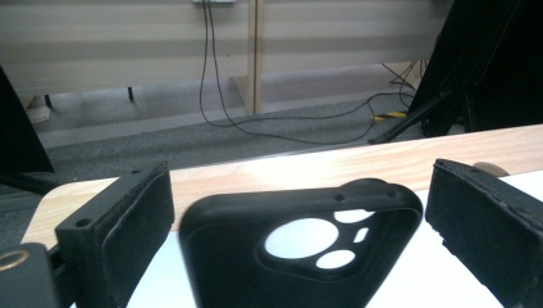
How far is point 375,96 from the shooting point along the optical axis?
1.857 meters

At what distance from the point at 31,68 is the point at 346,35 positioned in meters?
1.395

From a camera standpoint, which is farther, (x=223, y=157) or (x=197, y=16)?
(x=223, y=157)

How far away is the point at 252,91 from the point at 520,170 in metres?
1.228

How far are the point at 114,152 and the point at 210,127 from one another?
0.481 metres

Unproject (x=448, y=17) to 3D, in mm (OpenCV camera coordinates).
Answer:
(684, -528, 1067)

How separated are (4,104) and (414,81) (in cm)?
216.4

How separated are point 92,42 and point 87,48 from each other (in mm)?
31

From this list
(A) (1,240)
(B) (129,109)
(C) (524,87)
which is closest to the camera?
(A) (1,240)

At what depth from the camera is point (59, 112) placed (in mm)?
1532

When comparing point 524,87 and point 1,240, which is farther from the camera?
point 524,87

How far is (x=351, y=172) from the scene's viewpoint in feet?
1.173

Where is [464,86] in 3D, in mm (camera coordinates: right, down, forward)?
(887, -310, 1272)

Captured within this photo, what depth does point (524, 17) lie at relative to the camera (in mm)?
1050

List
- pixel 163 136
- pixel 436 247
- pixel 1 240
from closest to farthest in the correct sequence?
pixel 436 247 < pixel 1 240 < pixel 163 136

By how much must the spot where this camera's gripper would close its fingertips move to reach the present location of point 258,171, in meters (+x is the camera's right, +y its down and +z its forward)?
(-0.027, 0.014, 0.235)

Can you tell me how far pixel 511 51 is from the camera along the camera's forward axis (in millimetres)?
1119

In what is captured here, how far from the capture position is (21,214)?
1.055 metres

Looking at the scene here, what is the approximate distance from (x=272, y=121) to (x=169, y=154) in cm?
58.5

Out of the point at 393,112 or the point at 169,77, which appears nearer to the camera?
the point at 169,77

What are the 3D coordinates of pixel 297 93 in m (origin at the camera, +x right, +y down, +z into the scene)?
(0.168, -0.398, 1.821)

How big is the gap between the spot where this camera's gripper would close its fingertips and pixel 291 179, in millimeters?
231

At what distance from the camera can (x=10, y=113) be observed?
0.860 metres

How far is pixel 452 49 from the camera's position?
1.177 m

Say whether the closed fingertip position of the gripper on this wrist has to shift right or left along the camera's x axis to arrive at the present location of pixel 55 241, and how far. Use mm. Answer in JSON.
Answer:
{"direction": "left", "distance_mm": 218}

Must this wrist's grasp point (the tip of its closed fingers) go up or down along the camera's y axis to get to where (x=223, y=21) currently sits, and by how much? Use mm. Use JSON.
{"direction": "up", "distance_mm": 572}

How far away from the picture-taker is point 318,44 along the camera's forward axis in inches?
55.32
